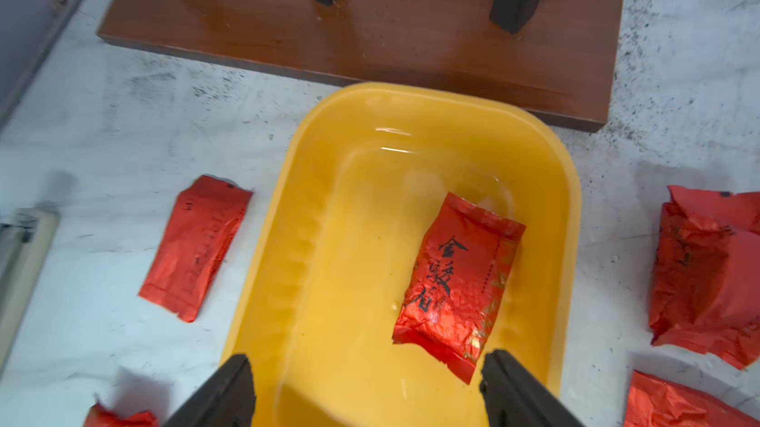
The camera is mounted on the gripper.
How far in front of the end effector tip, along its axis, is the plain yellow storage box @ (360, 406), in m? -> 0.062 meters
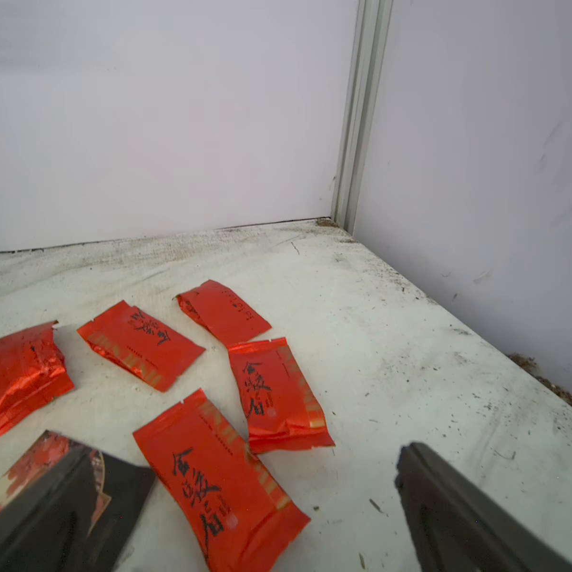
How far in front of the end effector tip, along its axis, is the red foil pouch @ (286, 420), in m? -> 0.091 meters
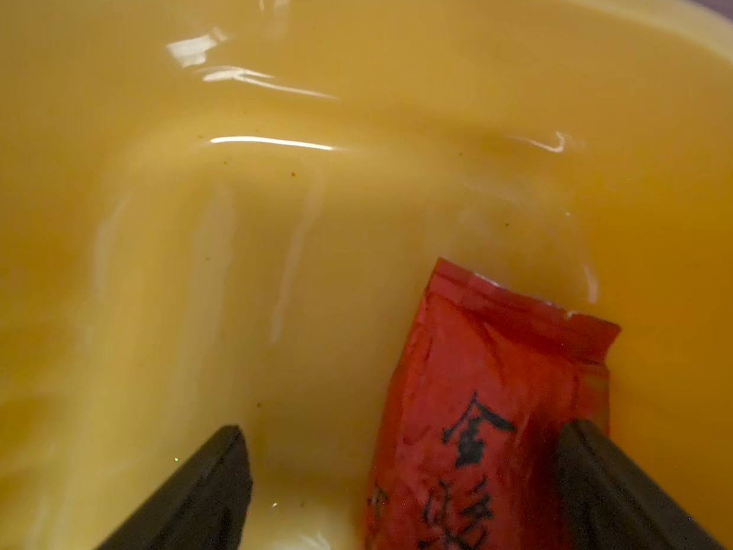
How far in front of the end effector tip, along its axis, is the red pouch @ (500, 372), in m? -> 0.006 meters
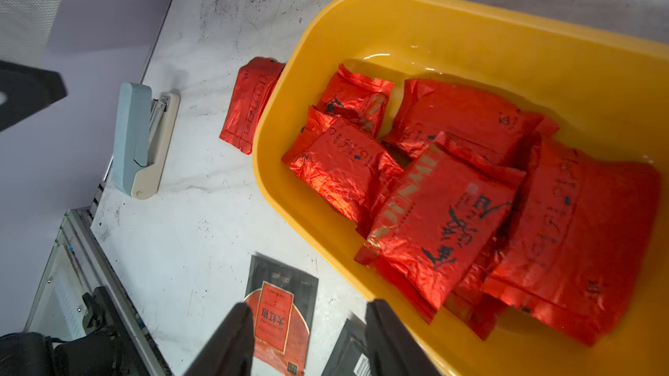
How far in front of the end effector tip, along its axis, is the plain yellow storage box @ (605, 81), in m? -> 0.072 meters
